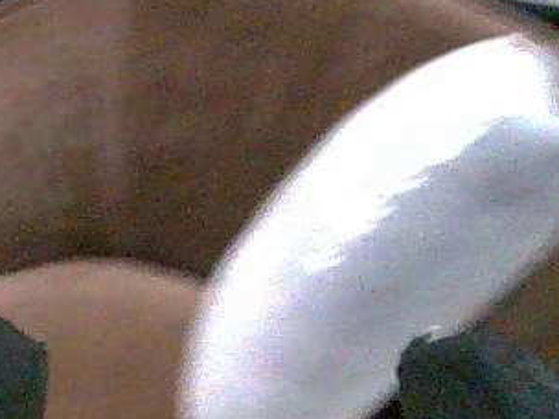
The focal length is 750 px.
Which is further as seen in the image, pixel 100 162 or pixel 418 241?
pixel 100 162

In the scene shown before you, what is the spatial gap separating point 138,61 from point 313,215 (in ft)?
1.445

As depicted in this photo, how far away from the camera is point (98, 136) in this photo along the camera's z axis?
89.8 centimetres

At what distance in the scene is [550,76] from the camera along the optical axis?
19.41 inches

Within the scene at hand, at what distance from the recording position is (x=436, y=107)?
494mm

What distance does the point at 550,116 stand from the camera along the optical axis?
449mm

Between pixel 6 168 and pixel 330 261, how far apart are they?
51.4cm

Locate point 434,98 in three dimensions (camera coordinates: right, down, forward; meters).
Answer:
(0.096, -0.069, 0.502)

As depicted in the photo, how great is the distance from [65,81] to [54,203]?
0.147 m

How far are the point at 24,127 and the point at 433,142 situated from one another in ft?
1.840

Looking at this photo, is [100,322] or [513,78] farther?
[100,322]

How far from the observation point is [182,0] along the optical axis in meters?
0.892

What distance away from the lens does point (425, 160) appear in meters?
0.484

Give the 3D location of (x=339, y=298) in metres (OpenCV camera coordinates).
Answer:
(0.039, 0.061, 0.513)

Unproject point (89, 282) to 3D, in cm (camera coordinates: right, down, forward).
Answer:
(-22.5, 8.6, 86.1)

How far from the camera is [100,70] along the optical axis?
892mm

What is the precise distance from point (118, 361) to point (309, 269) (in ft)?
0.956

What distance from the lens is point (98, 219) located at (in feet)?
3.032

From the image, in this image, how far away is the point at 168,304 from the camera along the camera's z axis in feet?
2.732

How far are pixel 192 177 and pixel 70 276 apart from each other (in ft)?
0.613
